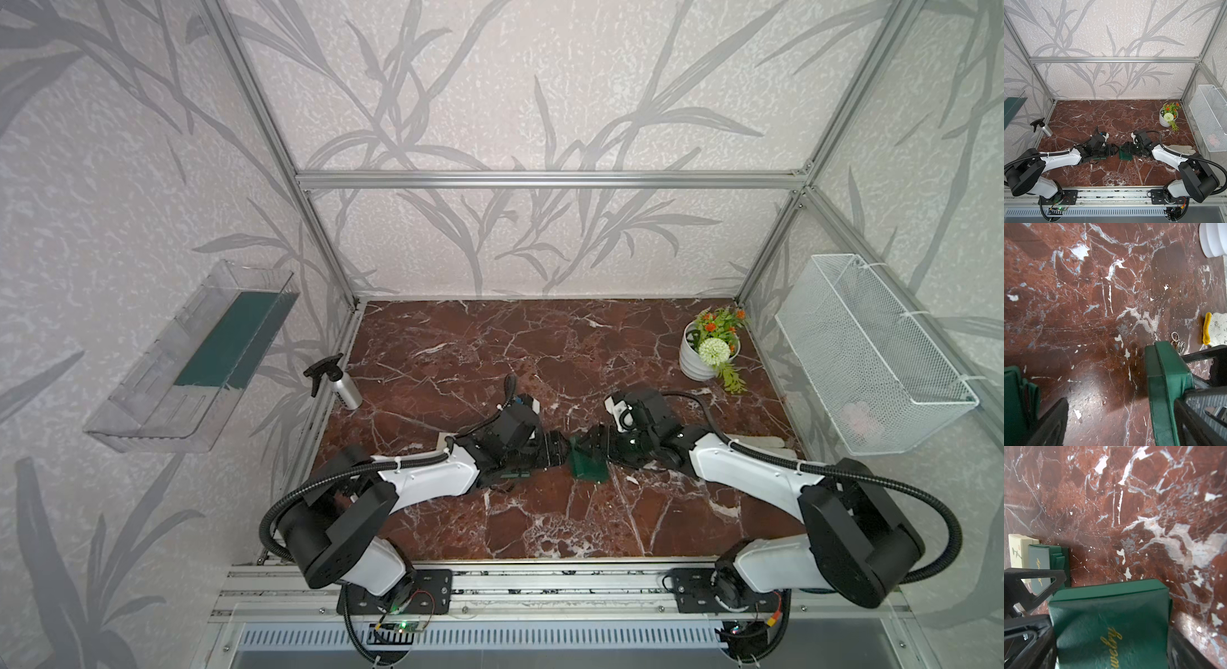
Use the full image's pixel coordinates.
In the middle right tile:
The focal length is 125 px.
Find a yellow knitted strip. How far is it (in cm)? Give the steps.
Position in the image: (1207, 329)
Opposite edges: (1206, 345), (1207, 312)
Span in pixels = sqrt((1207 - 1206)^2 + (345 - 312)^2) = 33 px
Real span ≈ 7.9 cm
Depth = focal length * real span / span in pixels = 125 * 7.9 / 33 = 29.9 cm
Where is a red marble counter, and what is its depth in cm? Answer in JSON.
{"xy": [1079, 300], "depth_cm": 13.2}
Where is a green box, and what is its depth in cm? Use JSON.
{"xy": [1166, 377], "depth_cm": 10.2}
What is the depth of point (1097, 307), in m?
0.144
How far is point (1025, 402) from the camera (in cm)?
10.1
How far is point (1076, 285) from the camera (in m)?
0.130
